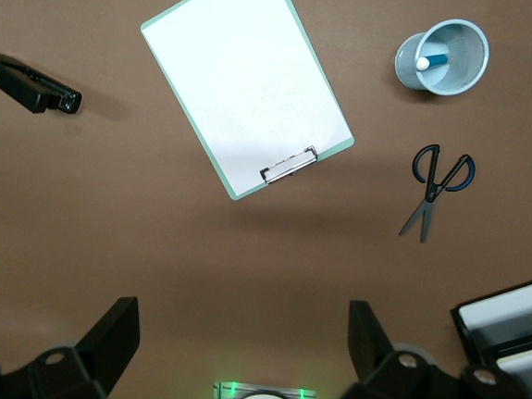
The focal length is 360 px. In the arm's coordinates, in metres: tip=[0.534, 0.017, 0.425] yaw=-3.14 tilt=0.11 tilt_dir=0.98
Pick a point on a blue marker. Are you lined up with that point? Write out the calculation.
Blue marker: pixel (421, 66)
Spot straight below the gripper: (277, 161)
Gap right in the image ≈ 0.177 m
Gap up in the image ≈ 0.135 m
Image right, in the arm's axes = (cos(yaw), sin(yaw)) = (cos(-3.14), sin(-3.14)) = (-1.000, -0.002)
Image up, in the arm's axes = (-sin(yaw), cos(yaw)) = (0.002, -1.000)
Move = gap right · image right + gap up · image up = 0.177 · (-1.000, -0.002) + 0.135 · (0.002, -1.000) = (-0.177, -0.135) m
Target = tip + move = (0.534, 0.017) + (-0.177, -0.135) = (0.357, -0.118) m
Distance to move = √((-0.177)² + (-0.135)²) = 0.223 m
Lined up (within 0.02 m)? 0.223 ≥ 0.02, so no
